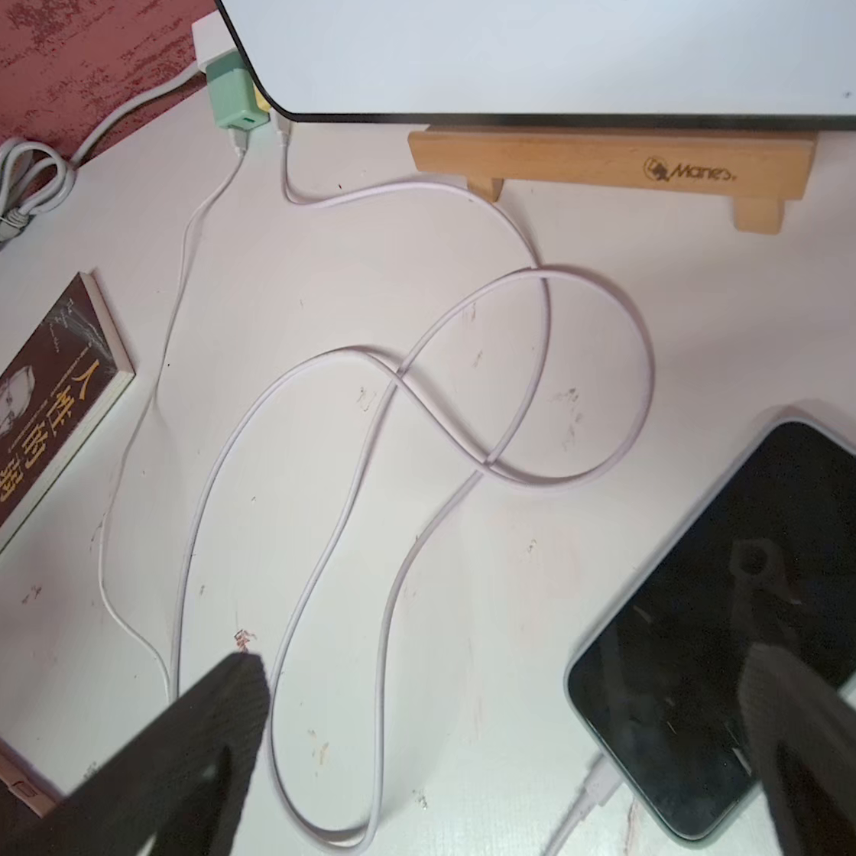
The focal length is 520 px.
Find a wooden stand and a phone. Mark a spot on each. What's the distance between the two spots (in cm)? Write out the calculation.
Wooden stand: at (753, 170), depth ≈ 20.0 cm
Phone: at (809, 552), depth ≈ 19.7 cm
Difference in the image plane ≈ 13.9 cm
Depth difference = 20.0 − 19.7 = 0.3 cm
Distance = √(difference in the image plane² + depth difference²) = √(13.9² + 0.3²) = 13.9 cm
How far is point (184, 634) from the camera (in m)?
0.33
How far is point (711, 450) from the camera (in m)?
0.23
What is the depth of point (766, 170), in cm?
19.8
